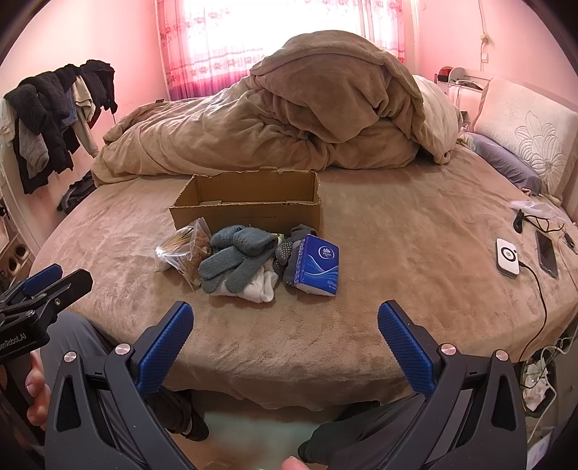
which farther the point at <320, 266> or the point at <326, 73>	The point at <326, 73>
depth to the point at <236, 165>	54.9 cm
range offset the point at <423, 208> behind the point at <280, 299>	12.9 cm
